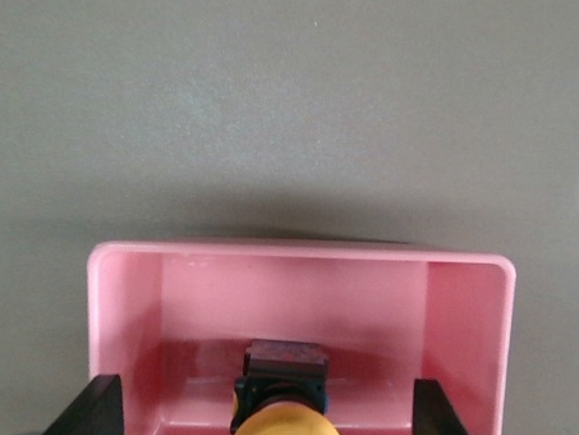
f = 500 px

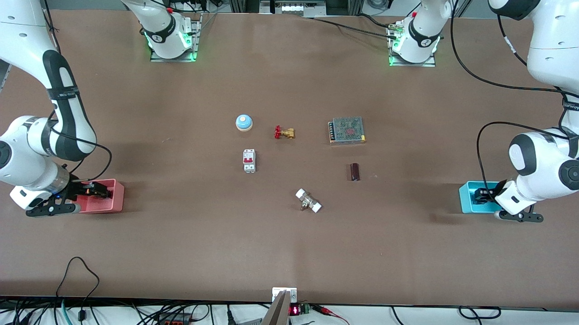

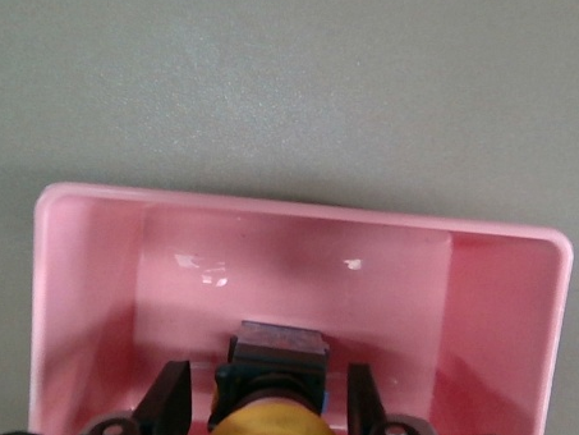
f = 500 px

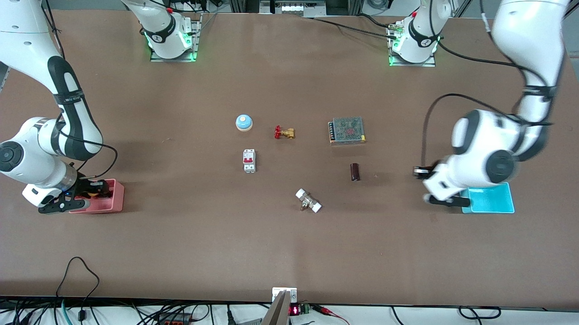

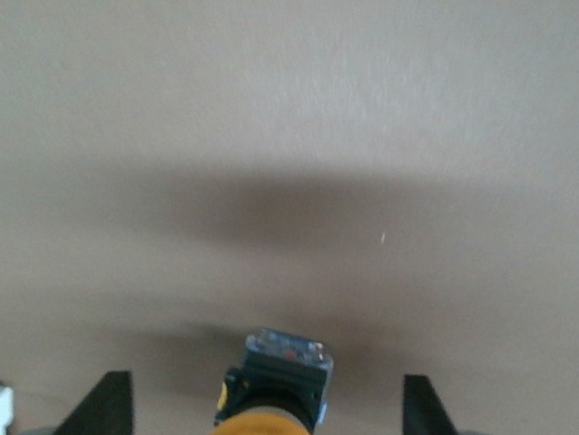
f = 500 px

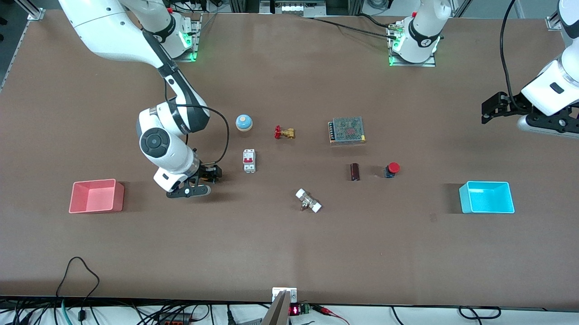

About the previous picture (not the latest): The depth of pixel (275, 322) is nine inches.
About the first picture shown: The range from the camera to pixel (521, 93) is nine inches.
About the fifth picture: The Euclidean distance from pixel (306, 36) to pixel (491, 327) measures six inches.
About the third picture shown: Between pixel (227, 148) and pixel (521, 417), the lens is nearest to pixel (521, 417).
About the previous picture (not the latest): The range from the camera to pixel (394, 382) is nine inches.
